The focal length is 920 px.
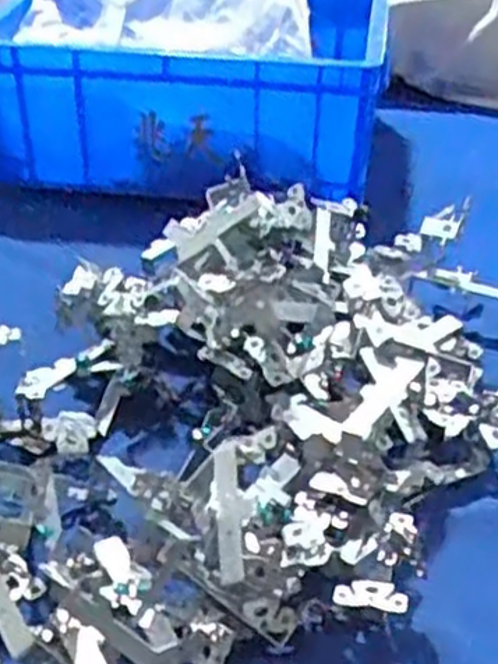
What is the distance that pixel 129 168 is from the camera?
2.610 feet

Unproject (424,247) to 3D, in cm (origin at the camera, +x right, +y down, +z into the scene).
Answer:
(11.8, -5.5, 63.3)

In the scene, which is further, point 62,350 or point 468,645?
point 62,350

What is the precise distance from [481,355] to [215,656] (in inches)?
11.93

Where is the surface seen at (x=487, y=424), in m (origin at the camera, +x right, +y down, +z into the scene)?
(0.137, 0.054, 0.529)

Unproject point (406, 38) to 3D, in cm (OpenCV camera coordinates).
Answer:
(16.5, -30.4, 101.2)

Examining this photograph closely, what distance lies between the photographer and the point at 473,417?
0.55 metres

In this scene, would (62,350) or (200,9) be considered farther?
(200,9)

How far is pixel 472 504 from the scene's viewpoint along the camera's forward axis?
0.51m

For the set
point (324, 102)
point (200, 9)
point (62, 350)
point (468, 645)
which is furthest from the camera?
point (200, 9)

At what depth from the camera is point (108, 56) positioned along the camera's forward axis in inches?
29.47

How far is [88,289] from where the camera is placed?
1.973ft

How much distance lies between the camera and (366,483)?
0.47 meters

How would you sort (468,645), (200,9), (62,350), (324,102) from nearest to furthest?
(468,645) < (62,350) < (324,102) < (200,9)

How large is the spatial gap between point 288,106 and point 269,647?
458 mm

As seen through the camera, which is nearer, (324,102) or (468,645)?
(468,645)

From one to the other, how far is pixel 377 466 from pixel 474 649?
0.340 ft

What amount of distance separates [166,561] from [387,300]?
0.743 ft

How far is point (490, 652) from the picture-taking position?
0.44m

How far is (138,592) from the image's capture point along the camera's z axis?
0.42 metres

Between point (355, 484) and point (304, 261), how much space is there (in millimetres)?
227

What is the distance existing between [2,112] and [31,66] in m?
0.05

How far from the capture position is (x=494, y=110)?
3.279 feet
